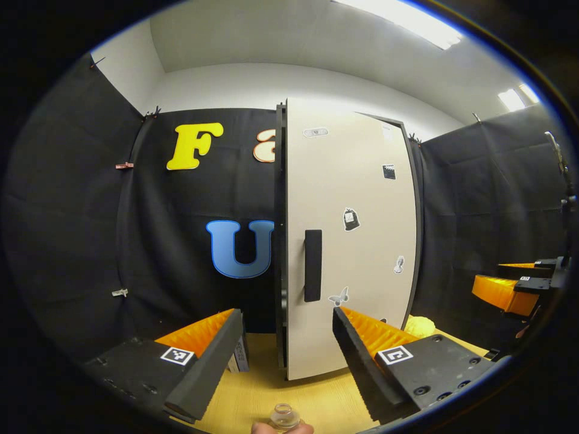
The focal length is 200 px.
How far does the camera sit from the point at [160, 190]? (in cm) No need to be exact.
78cm
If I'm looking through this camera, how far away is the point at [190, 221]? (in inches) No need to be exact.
31in
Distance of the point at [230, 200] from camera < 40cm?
no
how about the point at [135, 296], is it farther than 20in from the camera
yes
